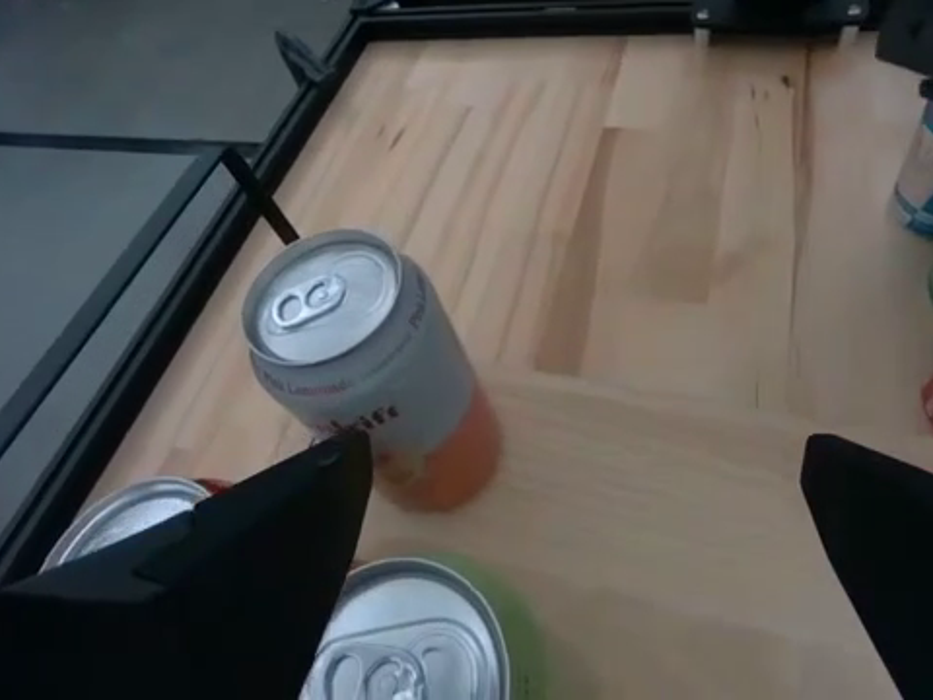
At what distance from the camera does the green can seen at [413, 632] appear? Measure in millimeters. Around 135 mm
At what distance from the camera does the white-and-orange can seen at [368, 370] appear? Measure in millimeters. Around 192 mm
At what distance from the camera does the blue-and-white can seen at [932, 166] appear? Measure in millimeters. Around 331 mm
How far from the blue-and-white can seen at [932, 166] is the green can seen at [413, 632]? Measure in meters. Around 0.346 m
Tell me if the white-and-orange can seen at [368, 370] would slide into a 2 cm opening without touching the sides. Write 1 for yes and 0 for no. 0
